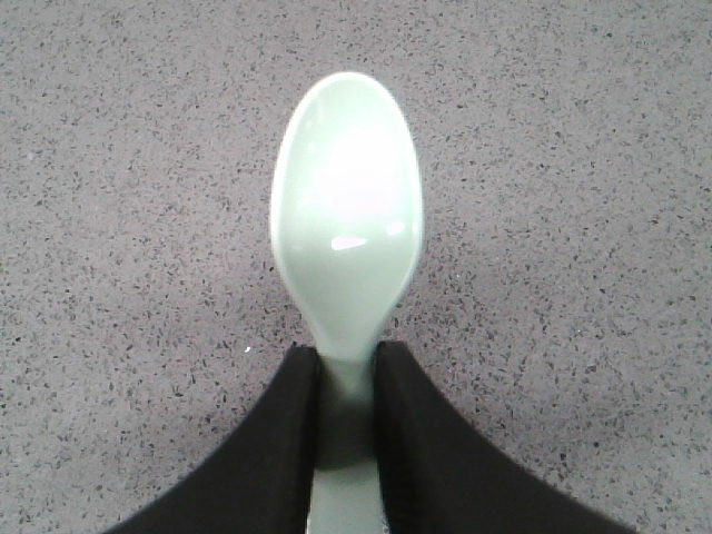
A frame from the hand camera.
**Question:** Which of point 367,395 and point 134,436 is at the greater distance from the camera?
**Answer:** That would be point 134,436.

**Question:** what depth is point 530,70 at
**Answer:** 307 millimeters, roughly.

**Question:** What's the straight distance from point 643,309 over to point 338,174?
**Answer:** About 211 millimeters, straight-line.

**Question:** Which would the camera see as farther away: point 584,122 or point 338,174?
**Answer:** My answer is point 584,122.

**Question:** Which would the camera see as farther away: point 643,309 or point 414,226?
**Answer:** Point 643,309 is farther.

